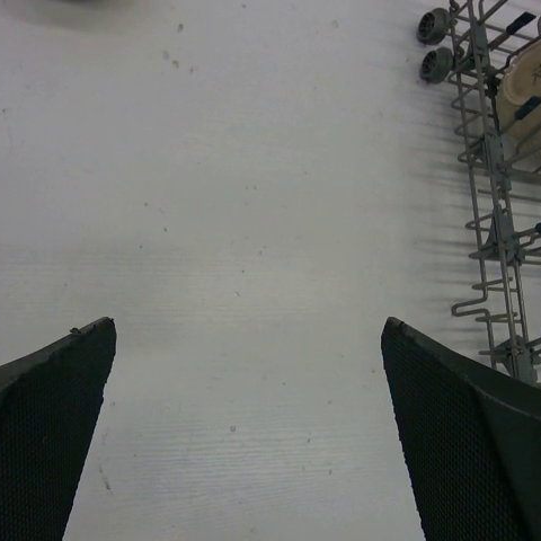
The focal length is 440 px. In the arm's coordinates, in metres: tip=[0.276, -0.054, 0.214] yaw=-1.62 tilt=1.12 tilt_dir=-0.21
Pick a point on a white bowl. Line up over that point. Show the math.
White bowl: pixel (539, 72)
Going straight down, the gripper lands at: (169, 368)
Gap right in the image ≈ 0.289 m
Gap up in the image ≈ 0.253 m
Image right, in the arm's axes = (cos(yaw), sin(yaw)) = (cos(-1.62), sin(-1.62)) = (-0.049, -0.999)
Image up, in the arm's axes = (-sin(yaw), cos(yaw)) = (0.999, -0.049)
Move = gap right × image right + gap up × image up = 0.289 × (-0.049, -0.999) + 0.253 × (0.999, -0.049) = (0.239, -0.301) m
Goal = tip + move = (0.276, -0.054) + (0.239, -0.301) = (0.515, -0.355) m
Length of the move = √(0.239² + (-0.301)²) = 0.384 m
Lined up before the move (within 0.02 m)? 0.384 ≥ 0.02, so no
